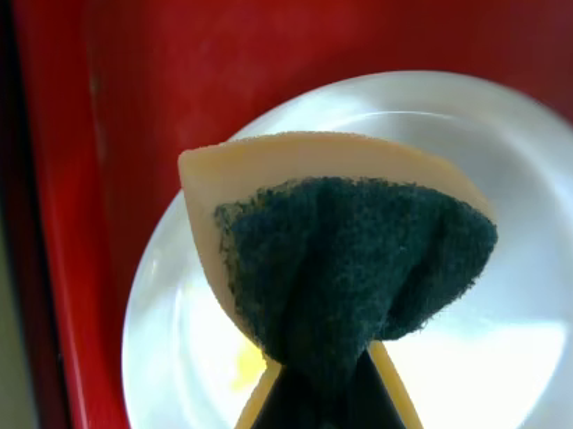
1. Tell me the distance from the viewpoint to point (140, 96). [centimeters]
15.6
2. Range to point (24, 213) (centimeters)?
15.5
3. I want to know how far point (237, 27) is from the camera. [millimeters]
155
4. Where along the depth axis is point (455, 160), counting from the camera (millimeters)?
164
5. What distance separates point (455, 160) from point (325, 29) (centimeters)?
6.7
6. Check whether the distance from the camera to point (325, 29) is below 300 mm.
yes
